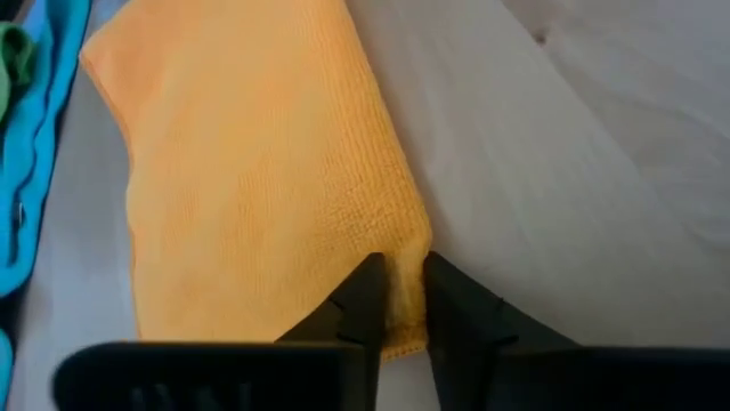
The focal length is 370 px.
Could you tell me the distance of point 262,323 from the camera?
13.2cm

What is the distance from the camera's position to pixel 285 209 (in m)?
0.132

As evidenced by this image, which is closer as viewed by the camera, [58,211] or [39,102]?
[58,211]

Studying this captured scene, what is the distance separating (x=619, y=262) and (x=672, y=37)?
0.055m

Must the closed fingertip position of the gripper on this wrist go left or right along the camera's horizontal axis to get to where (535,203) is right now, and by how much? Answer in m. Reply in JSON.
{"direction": "right", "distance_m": 0.034}

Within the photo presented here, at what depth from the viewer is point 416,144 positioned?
120mm

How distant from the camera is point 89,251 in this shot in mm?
243

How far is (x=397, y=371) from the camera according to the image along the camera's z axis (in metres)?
0.111

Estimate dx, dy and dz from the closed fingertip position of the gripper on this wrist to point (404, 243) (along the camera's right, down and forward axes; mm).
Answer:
(0, -9, -5)

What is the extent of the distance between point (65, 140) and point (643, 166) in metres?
0.379

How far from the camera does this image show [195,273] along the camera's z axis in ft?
0.516

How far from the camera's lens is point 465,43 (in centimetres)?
11.5

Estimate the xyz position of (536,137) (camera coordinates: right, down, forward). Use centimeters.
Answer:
(4.6, -1.9, 10.0)

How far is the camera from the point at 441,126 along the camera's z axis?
116 mm

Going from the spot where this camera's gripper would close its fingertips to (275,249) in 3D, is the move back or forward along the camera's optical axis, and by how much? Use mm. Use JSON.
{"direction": "forward", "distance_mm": 22}

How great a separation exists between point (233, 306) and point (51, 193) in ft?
0.863

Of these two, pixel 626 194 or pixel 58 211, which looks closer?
pixel 626 194

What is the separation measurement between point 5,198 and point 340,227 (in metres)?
0.375

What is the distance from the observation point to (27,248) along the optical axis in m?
0.298

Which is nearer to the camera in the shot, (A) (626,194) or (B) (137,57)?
(A) (626,194)

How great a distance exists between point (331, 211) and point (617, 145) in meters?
0.080

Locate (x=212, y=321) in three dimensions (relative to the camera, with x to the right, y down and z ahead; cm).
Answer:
(-6.3, 4.5, 14.8)

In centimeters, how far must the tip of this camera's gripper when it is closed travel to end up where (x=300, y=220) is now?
4.0

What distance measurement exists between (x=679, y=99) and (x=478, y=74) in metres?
0.050

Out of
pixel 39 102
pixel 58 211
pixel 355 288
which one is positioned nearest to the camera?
pixel 355 288

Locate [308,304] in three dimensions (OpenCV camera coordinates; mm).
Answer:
(-19, 31, 120)

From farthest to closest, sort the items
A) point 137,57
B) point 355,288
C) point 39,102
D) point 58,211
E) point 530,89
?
point 39,102, point 58,211, point 137,57, point 530,89, point 355,288
